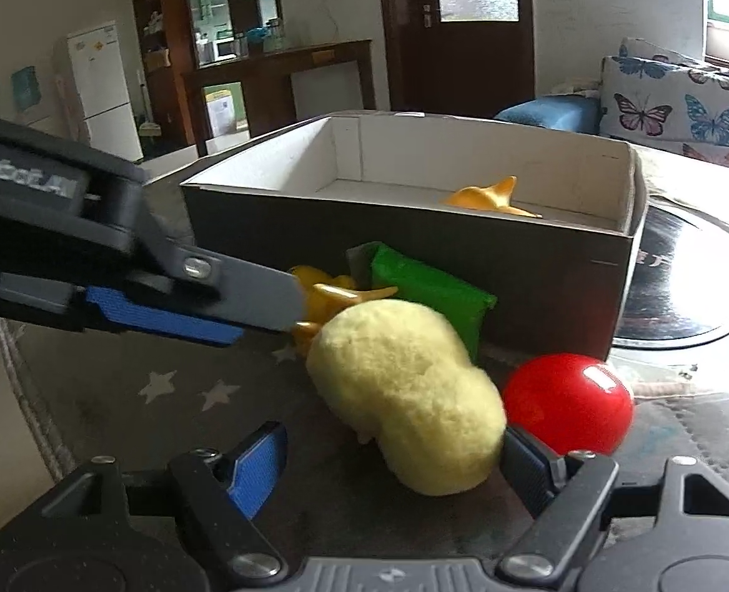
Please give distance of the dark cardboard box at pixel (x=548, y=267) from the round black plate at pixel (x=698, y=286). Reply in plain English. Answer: Taking depth into account, the dark cardboard box at pixel (x=548, y=267) and the round black plate at pixel (x=698, y=286) are 16.0cm apart.
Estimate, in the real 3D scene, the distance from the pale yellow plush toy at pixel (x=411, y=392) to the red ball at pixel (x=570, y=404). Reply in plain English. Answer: A straight line from the pale yellow plush toy at pixel (x=411, y=392) to the red ball at pixel (x=570, y=404) would be 6.5cm long.
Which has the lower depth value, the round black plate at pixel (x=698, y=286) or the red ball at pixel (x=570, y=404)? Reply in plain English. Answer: Measured from the camera, the closer of the round black plate at pixel (x=698, y=286) and the red ball at pixel (x=570, y=404) is the red ball.
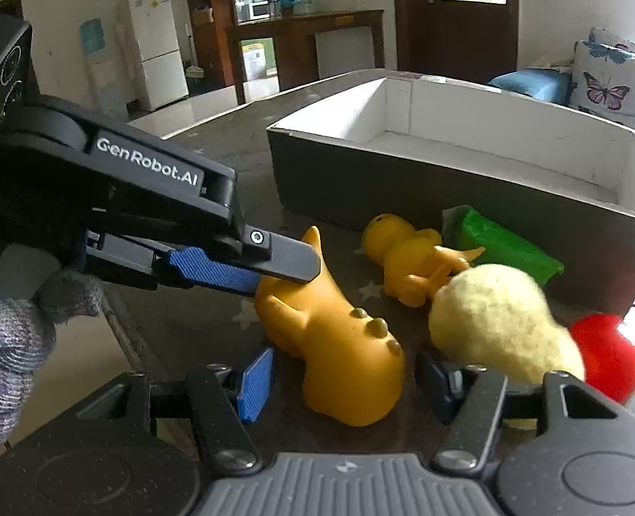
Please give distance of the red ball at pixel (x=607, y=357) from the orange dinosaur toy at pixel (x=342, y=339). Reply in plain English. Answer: Taking depth into account, the red ball at pixel (x=607, y=357) and the orange dinosaur toy at pixel (x=342, y=339) are 13.2cm apart.
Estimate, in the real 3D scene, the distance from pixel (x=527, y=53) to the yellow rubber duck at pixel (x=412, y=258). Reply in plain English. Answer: A straight line from pixel (x=527, y=53) to the yellow rubber duck at pixel (x=412, y=258) would be 208.9cm long.
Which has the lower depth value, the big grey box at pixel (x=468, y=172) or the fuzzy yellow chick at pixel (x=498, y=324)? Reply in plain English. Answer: Measured from the camera, the closer of the big grey box at pixel (x=468, y=172) and the fuzzy yellow chick at pixel (x=498, y=324) is the fuzzy yellow chick.
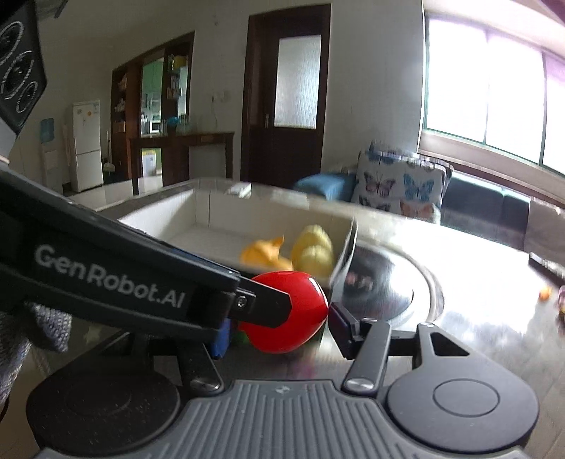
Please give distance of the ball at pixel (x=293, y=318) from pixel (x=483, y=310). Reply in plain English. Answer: Taking depth into account, the ball at pixel (x=293, y=318) and pixel (x=483, y=310) are 32.2cm apart.
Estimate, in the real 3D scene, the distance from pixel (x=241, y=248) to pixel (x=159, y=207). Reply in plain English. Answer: A straight line from pixel (x=241, y=248) to pixel (x=159, y=207) would be 14.3cm long.
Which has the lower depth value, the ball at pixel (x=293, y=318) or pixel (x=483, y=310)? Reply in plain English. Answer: Measured from the camera, the closer of the ball at pixel (x=293, y=318) and pixel (x=483, y=310) is the ball at pixel (x=293, y=318).
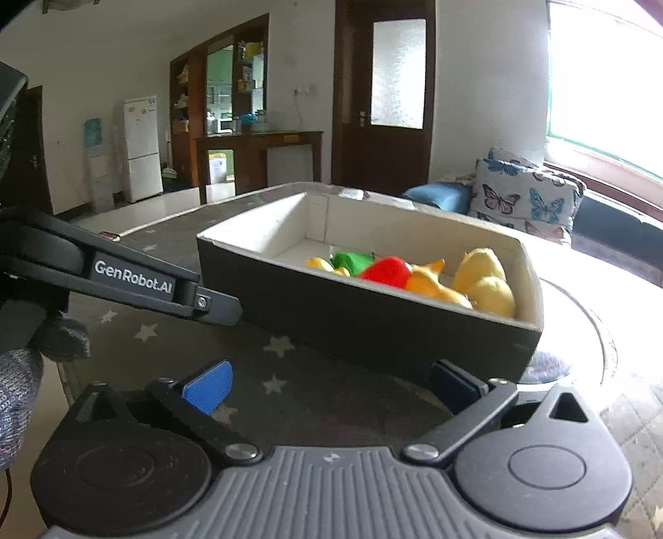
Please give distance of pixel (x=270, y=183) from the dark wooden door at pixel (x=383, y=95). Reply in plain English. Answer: Taking depth into account, pixel (x=270, y=183) and the dark wooden door at pixel (x=383, y=95) are 141.6cm apart.
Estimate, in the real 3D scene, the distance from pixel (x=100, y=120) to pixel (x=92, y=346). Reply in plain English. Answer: A straight line from pixel (x=100, y=120) to pixel (x=92, y=346) would be 450.1cm long.
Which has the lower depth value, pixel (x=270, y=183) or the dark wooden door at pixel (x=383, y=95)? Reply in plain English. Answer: Measured from the camera, the closer of pixel (x=270, y=183) and the dark wooden door at pixel (x=383, y=95) is the dark wooden door at pixel (x=383, y=95).
